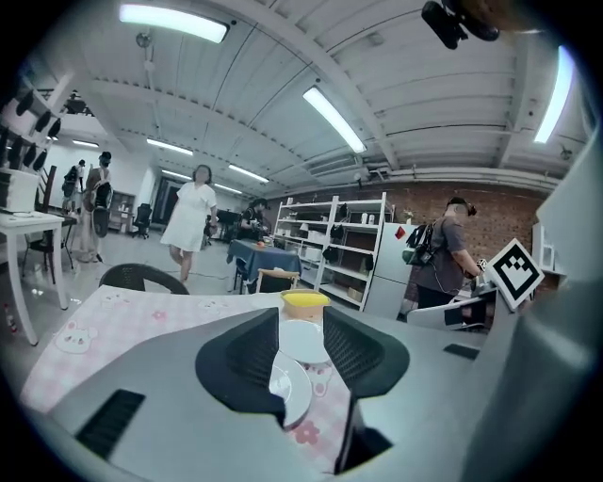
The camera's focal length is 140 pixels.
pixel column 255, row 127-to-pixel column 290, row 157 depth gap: 0.74 metres
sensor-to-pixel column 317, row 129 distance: 2.22 metres
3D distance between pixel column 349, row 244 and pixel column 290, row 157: 2.44 metres
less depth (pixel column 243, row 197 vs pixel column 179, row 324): Pixel column 179, row 324
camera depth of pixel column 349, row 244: 3.16 metres
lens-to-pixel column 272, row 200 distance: 6.00 metres
